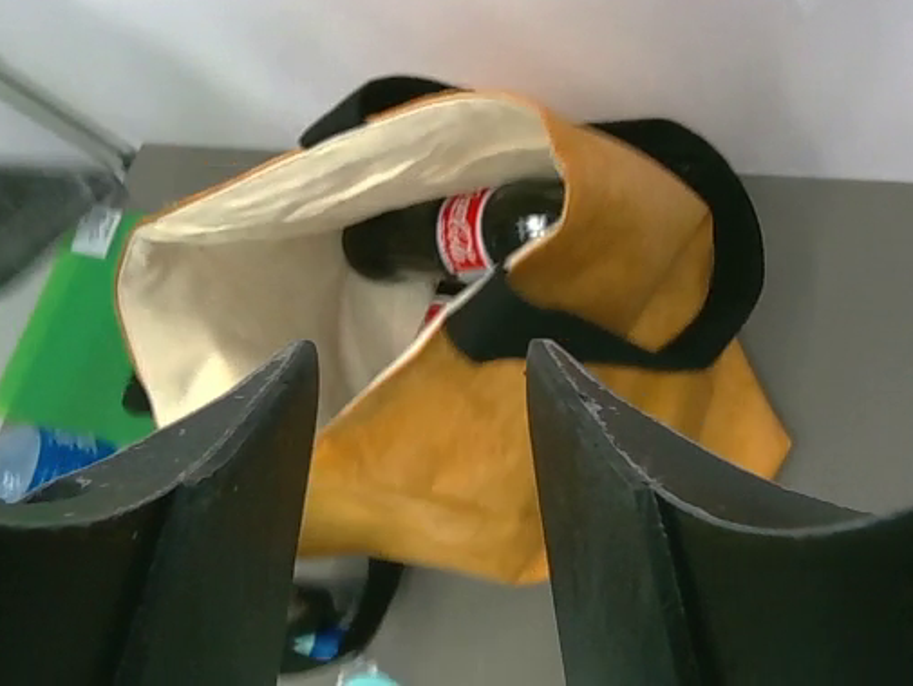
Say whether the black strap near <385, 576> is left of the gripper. yep
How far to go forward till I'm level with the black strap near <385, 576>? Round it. approximately 6 cm
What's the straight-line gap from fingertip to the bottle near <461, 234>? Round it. approximately 25 cm
